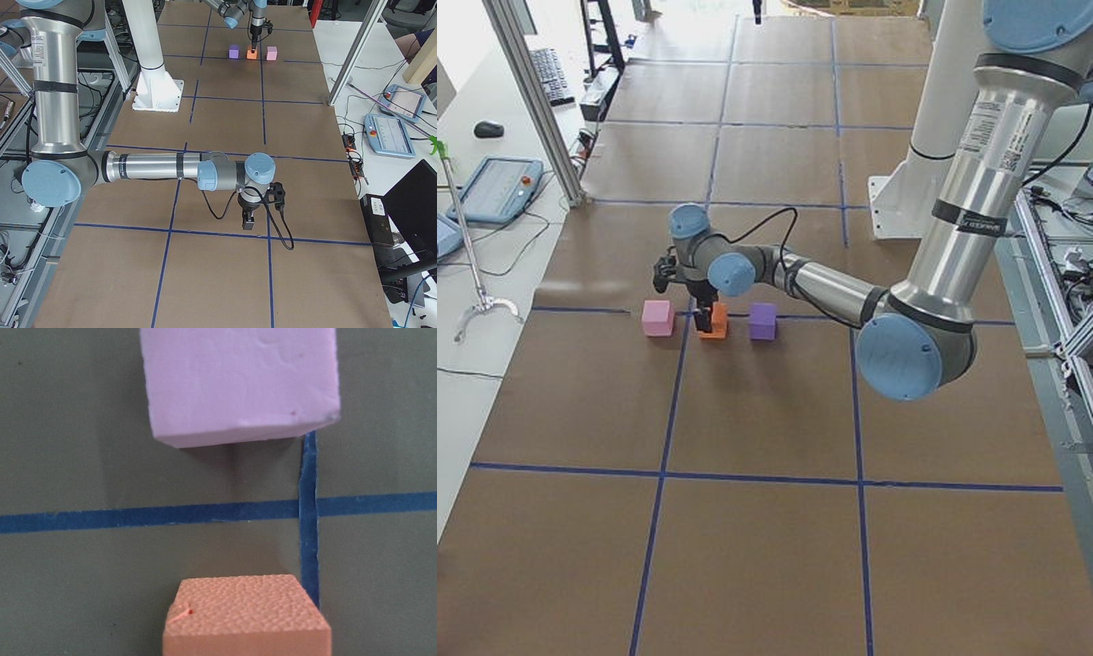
- How do point 36,554 and the orange block at 246,616 compare, which is closer to the camera?
- the orange block at 246,616
- Please verify whether the lens is less than 3 inches from the pink block at 239,382. Reply YES or NO.
- NO
- Which object has the greater depth, point 204,416 or point 65,580?
- point 65,580
- From the camera, how far is point 426,378?
- 6.4 inches
- Point 178,641 is how far from the camera?
- 4.2 inches
- Length of the straight line joining the pink block at 239,382 and the orange block at 246,616?
- 3.3 inches
